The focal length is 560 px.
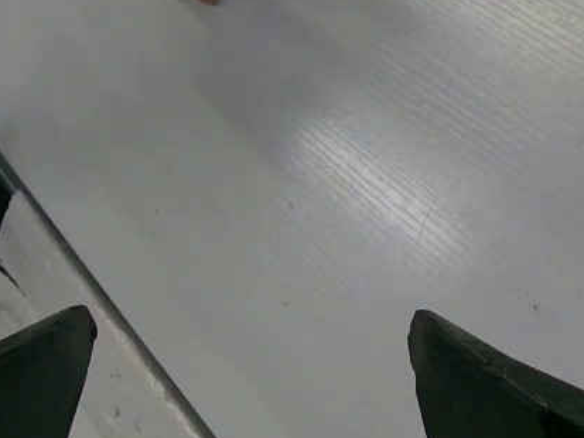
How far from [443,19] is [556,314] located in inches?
6.58

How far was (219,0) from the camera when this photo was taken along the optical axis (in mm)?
407

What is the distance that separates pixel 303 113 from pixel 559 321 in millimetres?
195

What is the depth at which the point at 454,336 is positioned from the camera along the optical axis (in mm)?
118

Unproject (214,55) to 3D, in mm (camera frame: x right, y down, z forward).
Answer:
(-57, -119, 413)

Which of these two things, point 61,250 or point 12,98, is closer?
point 61,250

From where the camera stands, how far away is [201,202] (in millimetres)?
430

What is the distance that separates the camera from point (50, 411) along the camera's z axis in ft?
0.39

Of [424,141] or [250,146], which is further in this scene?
[250,146]

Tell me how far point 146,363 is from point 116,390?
0.179 feet

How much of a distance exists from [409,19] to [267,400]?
27.1cm

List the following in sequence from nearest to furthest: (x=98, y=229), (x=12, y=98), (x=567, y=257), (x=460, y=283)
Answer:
(x=567, y=257) → (x=460, y=283) → (x=98, y=229) → (x=12, y=98)

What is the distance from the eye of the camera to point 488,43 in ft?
0.97

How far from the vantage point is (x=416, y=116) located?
0.32 metres

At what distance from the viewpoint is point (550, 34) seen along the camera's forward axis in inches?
11.01

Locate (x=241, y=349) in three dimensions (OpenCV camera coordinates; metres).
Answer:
(-0.038, 0.099, 0.413)

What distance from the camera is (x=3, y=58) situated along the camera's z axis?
59.9cm

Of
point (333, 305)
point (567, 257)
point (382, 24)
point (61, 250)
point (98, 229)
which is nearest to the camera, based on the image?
point (567, 257)

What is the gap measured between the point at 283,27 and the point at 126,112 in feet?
0.57

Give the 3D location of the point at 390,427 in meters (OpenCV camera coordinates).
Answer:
(0.061, 0.130, 0.340)

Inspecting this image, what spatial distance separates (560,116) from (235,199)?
218 millimetres

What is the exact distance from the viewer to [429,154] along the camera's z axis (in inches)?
12.57

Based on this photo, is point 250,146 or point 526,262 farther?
point 250,146
